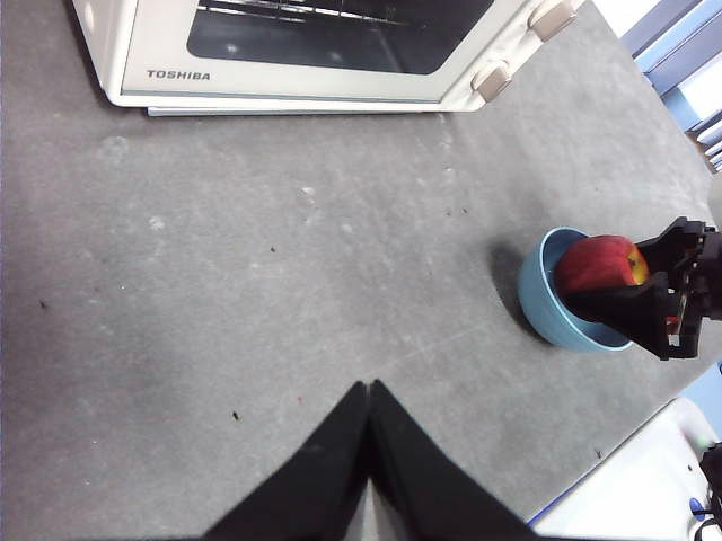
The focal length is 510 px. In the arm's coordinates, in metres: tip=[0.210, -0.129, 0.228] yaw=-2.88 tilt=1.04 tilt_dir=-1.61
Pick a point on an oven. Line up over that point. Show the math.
Oven: pixel (304, 58)
Going straight down, the gripper lands at: (199, 529)
Gap right in the picture ≈ 0.001 m
Gap up in the picture ≈ 0.295 m
Picture right, in the arm's axes = (cos(yaw), sin(yaw)) = (cos(-2.88), sin(-2.88)) = (-0.966, -0.259)
Picture up, in the arm's axes = (-sin(yaw), cos(yaw)) = (0.259, -0.966)
Move = gap right × picture right + gap up × picture up = 0.001 × (-0.966, -0.259) + 0.295 × (0.259, -0.966) = (0.075, -0.285) m
New position = tip + move = (0.210, -0.129) + (0.075, -0.285) = (0.285, -0.414) m
Length of the move = √(0.075² + (-0.285)²) = 0.295 m
Lined up before moving (within 0.02 m)? 0.295 ≥ 0.02, so no
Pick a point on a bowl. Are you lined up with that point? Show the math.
Bowl: pixel (547, 306)
Going straight down, the gripper lands at: (199, 529)
Gap right in the picture ≈ 0.243 m
Gap up in the picture ≈ 0.176 m
Picture right, in the arm's axes = (cos(yaw), sin(yaw)) = (cos(-2.88), sin(-2.88)) = (-0.966, -0.259)
Picture up, in the arm's axes = (-sin(yaw), cos(yaw)) = (0.259, -0.966)
Move = gap right × picture right + gap up × picture up = 0.243 × (-0.966, -0.259) + 0.176 × (0.259, -0.966) = (-0.189, -0.233) m
New position = tip + move = (0.210, -0.129) + (-0.189, -0.233) = (0.021, -0.362) m
Length of the move = √((-0.189)² + (-0.233)²) = 0.300 m
Lined up (within 0.02 m)? 0.300 ≥ 0.02, so no
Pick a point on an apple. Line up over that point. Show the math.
Apple: pixel (597, 263)
Going straight down, the gripper lands at: (199, 529)
Gap right in the picture ≈ 0.279 m
Gap up in the picture ≈ 0.212 m
Picture right, in the arm's axes = (cos(yaw), sin(yaw)) = (cos(-2.88), sin(-2.88)) = (-0.966, -0.259)
Picture up, in the arm's axes = (-sin(yaw), cos(yaw)) = (0.259, -0.966)
Move = gap right × picture right + gap up × picture up = 0.279 × (-0.966, -0.259) + 0.212 × (0.259, -0.966) = (-0.215, -0.277) m
New position = tip + move = (0.210, -0.129) + (-0.215, -0.277) = (-0.005, -0.406) m
Length of the move = √((-0.215)² + (-0.277)²) = 0.351 m
Lined up before moving (within 0.02 m)? 0.351 ≥ 0.02, so no
